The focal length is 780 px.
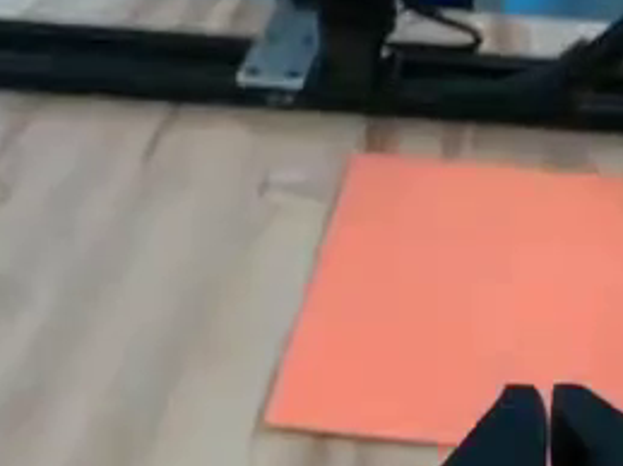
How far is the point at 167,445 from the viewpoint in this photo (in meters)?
0.383

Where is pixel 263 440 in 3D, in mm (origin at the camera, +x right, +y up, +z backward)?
(-22, -100, -379)

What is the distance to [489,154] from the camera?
0.544m

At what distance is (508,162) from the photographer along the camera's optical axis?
21.14 inches

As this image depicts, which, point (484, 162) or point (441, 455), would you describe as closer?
point (441, 455)

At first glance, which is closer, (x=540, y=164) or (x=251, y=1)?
(x=540, y=164)

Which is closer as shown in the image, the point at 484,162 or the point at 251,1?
the point at 484,162

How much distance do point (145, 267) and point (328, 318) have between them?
0.116 meters

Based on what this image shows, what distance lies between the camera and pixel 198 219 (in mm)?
512

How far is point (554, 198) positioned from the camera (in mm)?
502

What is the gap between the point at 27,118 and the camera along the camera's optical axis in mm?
619

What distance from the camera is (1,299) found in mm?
473

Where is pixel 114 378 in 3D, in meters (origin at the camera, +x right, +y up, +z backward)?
(-0.097, -0.074, -0.419)

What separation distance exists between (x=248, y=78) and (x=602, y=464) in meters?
0.547

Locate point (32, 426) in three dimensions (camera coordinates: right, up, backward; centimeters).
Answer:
(-13.0, -9.3, -40.1)

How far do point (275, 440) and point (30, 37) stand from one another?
1.442ft

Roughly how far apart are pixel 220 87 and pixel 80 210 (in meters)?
0.142

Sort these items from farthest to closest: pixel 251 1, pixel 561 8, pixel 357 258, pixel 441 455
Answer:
pixel 561 8, pixel 251 1, pixel 357 258, pixel 441 455

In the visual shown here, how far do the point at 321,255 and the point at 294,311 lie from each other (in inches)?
1.86

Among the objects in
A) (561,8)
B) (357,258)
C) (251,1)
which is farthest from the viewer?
(561,8)

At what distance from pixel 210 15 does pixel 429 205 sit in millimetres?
318

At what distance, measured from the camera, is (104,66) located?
0.646 m

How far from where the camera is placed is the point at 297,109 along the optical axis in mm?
600
